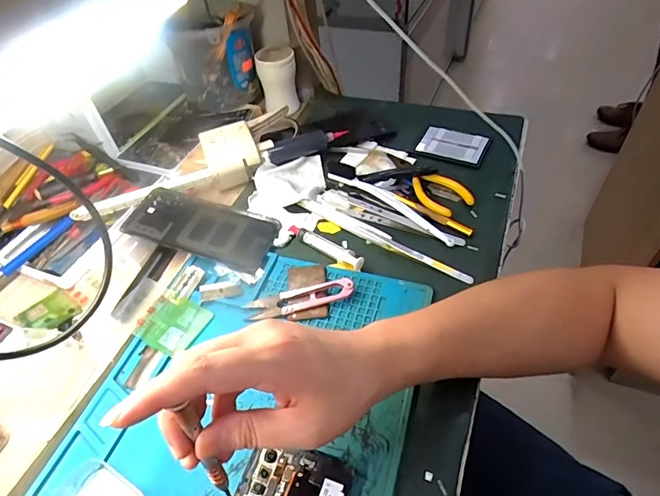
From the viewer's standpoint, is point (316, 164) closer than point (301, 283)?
No

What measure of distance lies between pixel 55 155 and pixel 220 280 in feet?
1.130

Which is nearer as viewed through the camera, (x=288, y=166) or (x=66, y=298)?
(x=66, y=298)

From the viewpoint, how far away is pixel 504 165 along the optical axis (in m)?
0.505

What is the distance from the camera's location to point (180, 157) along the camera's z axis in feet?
1.914

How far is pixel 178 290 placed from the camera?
0.425 metres

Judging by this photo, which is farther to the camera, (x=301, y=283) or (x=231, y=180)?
(x=231, y=180)

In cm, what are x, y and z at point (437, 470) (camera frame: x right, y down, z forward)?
(7.6, 15.7, 30.6)

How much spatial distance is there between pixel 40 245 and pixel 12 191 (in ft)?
0.314

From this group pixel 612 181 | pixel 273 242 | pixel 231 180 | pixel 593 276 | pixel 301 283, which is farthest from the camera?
pixel 612 181

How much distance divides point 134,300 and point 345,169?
0.867 feet

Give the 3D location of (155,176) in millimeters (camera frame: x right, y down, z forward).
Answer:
(-225, -93, 559)

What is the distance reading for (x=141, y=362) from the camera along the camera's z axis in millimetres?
381

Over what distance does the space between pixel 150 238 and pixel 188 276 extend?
0.064 meters

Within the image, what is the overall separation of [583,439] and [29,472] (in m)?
1.263

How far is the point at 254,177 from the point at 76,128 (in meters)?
0.243

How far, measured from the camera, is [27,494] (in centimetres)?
31.5

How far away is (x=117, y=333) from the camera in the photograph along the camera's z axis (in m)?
0.410

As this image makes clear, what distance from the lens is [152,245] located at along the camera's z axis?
18.04 inches

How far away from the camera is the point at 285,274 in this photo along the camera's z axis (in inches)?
17.09

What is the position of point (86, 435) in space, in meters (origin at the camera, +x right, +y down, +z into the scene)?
(-0.191, 0.147, 0.338)

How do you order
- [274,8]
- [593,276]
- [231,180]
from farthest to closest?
[274,8], [231,180], [593,276]

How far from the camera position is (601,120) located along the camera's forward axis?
1.846 meters
